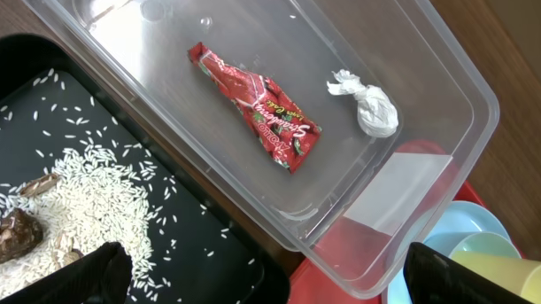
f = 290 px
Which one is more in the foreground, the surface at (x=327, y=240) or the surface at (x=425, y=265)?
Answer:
the surface at (x=425, y=265)
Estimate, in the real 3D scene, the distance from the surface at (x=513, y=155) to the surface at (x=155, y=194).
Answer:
17.0 inches
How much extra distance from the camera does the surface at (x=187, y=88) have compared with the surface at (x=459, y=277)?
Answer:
7.0 inches
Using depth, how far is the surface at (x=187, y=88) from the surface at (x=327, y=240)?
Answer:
7.2 inches
